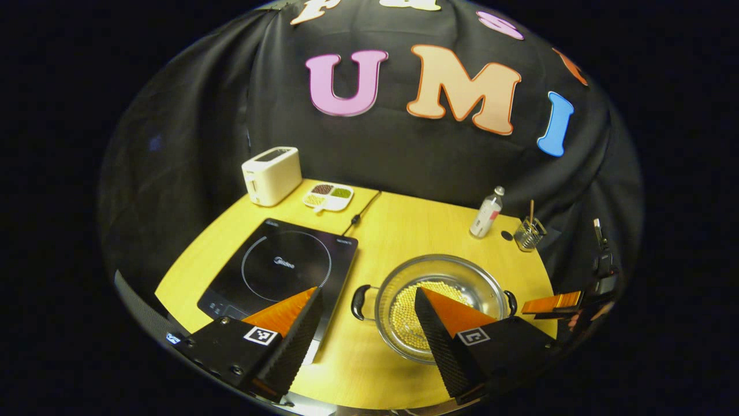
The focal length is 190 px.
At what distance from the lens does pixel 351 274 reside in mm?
366

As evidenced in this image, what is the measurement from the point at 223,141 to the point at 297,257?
65.8cm

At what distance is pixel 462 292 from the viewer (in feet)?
1.104

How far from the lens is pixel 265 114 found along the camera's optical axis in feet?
1.814

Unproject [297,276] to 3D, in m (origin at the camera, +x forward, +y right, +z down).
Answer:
(0.293, -0.126, 0.129)

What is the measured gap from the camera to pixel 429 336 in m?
0.091

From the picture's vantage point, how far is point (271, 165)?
0.444 meters

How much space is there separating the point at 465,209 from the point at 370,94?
1.758 feet

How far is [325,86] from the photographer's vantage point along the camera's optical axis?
0.443 meters

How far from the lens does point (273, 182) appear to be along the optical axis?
47.5cm

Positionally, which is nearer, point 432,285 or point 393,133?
point 432,285

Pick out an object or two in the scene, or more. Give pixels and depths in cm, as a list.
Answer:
- cooktop (277, 268): 30.0 cm
- pot (479, 290): 31.6 cm
- yellow table (398, 230): 49.1 cm

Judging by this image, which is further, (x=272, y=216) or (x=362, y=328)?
(x=272, y=216)

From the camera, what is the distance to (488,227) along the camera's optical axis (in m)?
0.441

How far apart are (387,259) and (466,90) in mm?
552

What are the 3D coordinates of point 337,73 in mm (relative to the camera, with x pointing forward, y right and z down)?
(408, -96, -485)

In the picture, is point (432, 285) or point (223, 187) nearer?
point (432, 285)

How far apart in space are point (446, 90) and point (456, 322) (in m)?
0.553
